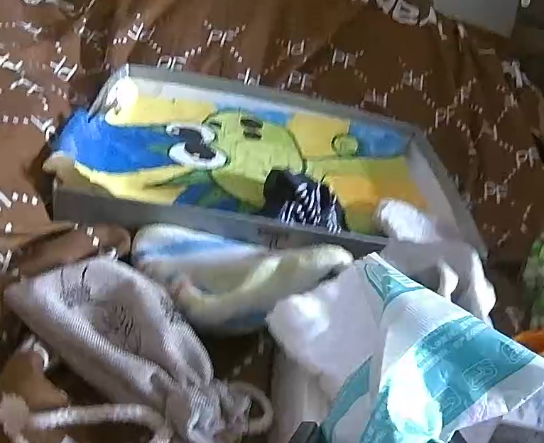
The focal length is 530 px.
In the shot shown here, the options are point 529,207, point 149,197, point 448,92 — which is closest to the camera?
point 149,197

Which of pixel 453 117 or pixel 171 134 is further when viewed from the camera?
pixel 453 117

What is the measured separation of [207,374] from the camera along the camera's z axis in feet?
0.77

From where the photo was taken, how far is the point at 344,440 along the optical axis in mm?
125

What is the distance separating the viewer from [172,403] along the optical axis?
214mm

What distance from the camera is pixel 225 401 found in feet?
0.74

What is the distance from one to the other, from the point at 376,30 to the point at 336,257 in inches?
20.71

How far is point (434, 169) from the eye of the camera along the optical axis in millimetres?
567

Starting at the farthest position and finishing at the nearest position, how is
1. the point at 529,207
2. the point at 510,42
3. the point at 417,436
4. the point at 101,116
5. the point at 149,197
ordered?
the point at 510,42 > the point at 529,207 > the point at 101,116 > the point at 149,197 > the point at 417,436

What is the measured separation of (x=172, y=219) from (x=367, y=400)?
0.28 m

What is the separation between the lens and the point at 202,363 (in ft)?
0.79

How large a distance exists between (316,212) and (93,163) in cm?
19.5

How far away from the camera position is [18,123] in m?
0.39

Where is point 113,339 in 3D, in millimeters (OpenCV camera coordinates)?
(-79, 55, 249)

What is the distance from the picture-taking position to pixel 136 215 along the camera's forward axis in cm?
38.4

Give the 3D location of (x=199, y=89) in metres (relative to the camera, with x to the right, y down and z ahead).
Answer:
(-0.086, -0.152, 0.598)

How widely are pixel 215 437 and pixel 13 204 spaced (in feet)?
0.75

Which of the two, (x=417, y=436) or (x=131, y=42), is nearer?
(x=417, y=436)

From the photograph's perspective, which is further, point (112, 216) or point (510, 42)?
point (510, 42)

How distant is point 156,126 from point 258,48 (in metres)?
0.19

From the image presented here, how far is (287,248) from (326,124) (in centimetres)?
25.7

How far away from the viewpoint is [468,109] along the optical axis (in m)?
0.67

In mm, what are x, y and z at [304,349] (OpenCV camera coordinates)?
(15, 59, 244)
